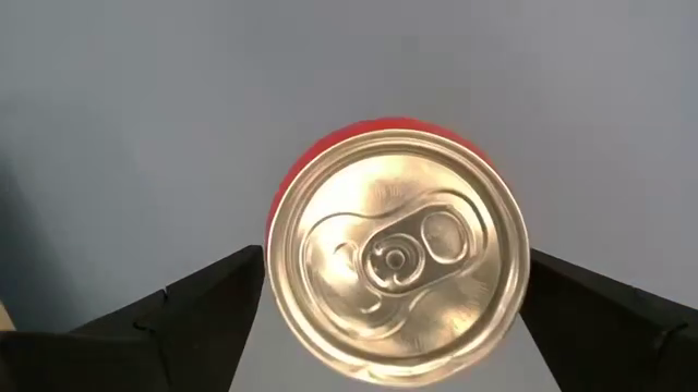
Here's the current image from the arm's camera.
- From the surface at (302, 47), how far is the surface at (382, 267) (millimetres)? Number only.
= 152
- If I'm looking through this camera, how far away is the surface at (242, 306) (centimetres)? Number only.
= 9.0
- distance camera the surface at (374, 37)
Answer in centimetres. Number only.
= 19.3
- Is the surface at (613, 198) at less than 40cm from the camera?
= yes
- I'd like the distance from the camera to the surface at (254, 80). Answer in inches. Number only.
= 7.8
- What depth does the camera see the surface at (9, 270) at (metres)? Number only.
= 0.205
